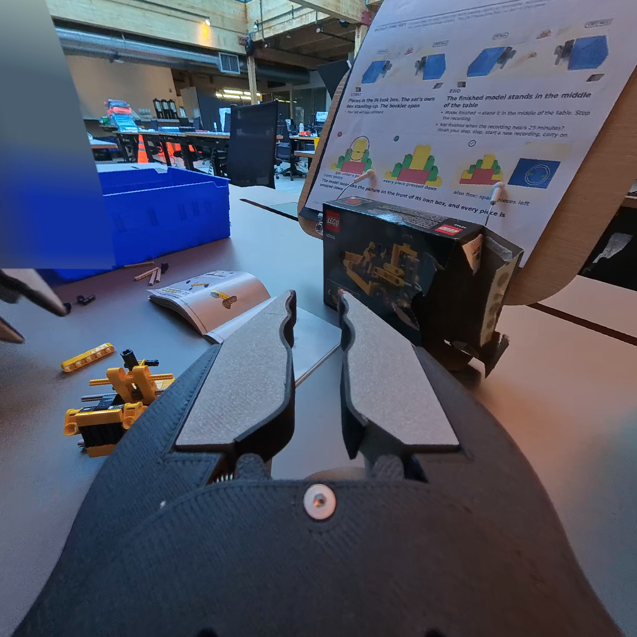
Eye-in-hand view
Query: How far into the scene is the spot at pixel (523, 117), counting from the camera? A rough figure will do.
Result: 25 centimeters
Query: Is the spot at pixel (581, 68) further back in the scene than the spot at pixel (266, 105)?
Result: no
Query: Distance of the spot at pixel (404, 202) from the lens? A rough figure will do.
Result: 31 centimeters
